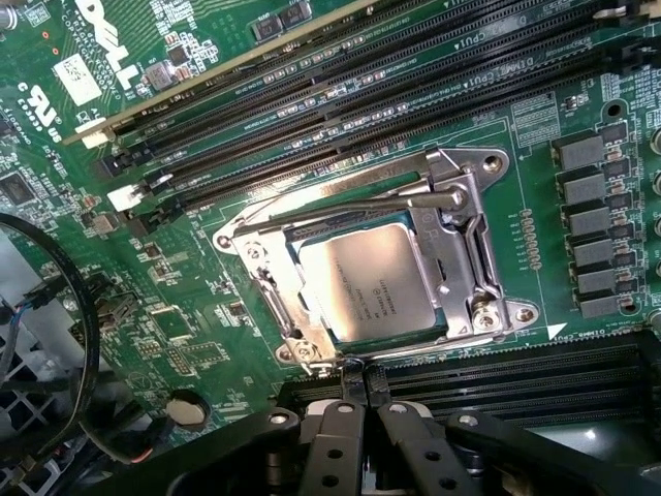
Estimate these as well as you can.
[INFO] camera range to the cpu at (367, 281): 13.7 cm.
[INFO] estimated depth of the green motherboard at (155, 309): 17.5 cm.
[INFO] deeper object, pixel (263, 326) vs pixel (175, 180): Pixel (263, 326).
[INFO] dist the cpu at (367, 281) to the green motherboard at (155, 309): 9.7 cm.
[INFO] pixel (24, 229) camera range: 14.6 cm.
